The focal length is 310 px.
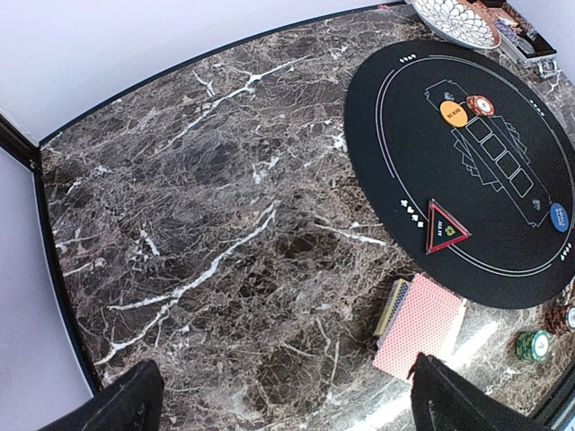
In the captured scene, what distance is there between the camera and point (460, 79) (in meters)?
0.44

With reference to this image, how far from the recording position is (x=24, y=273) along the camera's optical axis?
0.30 meters

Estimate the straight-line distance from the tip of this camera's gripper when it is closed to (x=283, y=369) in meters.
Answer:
0.23

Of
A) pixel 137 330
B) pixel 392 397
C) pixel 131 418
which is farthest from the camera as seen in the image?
pixel 137 330

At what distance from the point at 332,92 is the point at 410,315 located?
0.31 m

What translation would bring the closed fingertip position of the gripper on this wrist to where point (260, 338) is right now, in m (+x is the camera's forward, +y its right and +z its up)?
(0.211, -0.023, -0.073)

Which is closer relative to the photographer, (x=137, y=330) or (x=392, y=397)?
(x=392, y=397)

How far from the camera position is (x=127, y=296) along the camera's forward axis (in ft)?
1.03

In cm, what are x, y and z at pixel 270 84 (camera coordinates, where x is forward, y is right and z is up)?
(41.8, -1.2, 19.0)

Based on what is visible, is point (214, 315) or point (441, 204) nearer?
point (214, 315)

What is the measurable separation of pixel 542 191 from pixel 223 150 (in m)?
0.49

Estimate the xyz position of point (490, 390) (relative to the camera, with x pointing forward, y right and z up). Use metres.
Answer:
(0.274, 0.259, -0.213)

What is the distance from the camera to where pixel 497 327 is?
0.30m

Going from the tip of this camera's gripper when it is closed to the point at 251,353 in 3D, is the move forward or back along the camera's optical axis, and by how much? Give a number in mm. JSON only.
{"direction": "forward", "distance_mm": 206}

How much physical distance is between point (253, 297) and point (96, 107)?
388 millimetres

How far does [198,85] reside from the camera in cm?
41.8

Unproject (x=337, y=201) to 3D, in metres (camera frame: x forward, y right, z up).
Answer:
(0.356, 0.068, 0.017)

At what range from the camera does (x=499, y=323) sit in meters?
0.30

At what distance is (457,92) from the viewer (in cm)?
42.4

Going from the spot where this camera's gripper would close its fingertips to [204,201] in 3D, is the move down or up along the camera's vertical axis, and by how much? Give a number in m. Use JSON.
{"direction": "up", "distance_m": 0.071}

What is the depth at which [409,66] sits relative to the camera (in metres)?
0.44

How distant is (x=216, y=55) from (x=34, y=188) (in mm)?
369

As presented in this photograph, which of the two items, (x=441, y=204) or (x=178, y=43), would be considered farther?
(x=178, y=43)

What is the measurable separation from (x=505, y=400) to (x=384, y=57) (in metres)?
0.54

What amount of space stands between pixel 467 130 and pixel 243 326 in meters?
0.41

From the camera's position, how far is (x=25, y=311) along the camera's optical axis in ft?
0.90

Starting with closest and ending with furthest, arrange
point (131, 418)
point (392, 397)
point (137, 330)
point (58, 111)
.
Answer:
point (131, 418) → point (392, 397) → point (137, 330) → point (58, 111)
